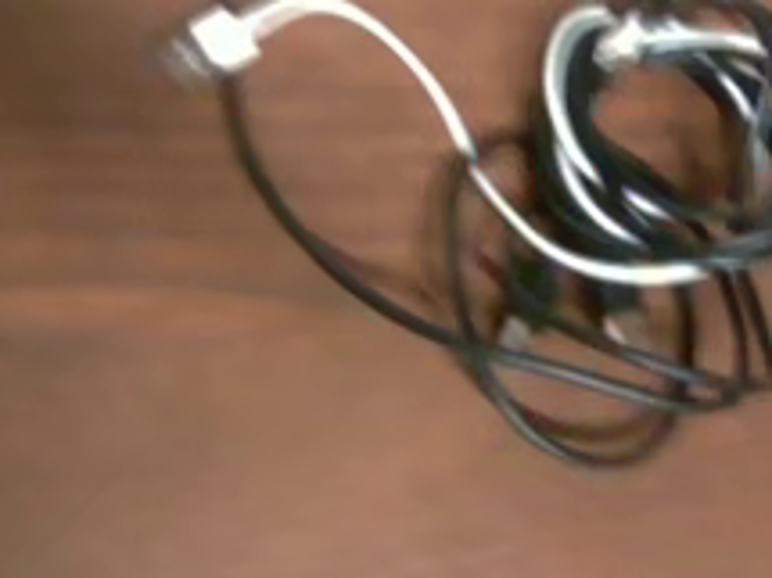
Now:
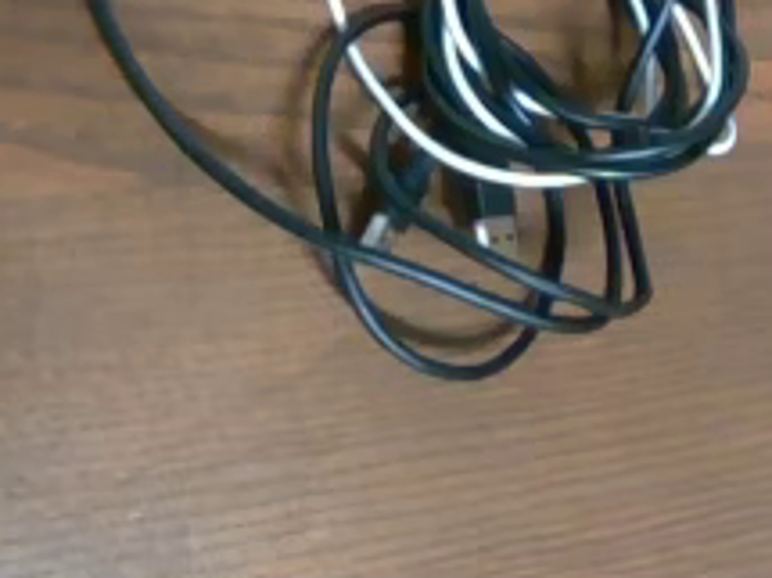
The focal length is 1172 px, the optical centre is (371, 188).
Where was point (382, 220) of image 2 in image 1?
[518, 325]
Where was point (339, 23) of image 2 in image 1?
[464, 151]
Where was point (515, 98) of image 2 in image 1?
[630, 201]
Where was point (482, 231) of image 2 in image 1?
[612, 326]
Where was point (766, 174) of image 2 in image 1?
out of view
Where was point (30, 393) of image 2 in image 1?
[215, 504]
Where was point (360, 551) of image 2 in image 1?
out of view
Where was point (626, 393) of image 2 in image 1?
out of view
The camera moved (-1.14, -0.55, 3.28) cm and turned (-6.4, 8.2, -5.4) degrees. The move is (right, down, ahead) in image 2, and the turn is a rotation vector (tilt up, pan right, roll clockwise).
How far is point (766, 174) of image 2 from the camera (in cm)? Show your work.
Same point in image 1: out of view, so can't triangulate
Depth ≈ 40.4 cm
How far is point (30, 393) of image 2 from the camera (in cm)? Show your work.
Same point in image 1: (215, 504)
Lens distortion: small
With the camera's turn undone = (215, 504) rotated by (6.4, -8.2, 5.4) degrees = (22, 351)
Parallax in y = 351 - 393 = -42 px
Pixels from centre = 351 - 188 = 163 px
Depth = (focal length * move down - pixels from centre * move ahead) / parallax = (1172 * (-0.55) - 163 * 3.28) / (-42) = (-644.6 - 534.64) / (-42) = -1179.24 / (-42) = 28.1 cm
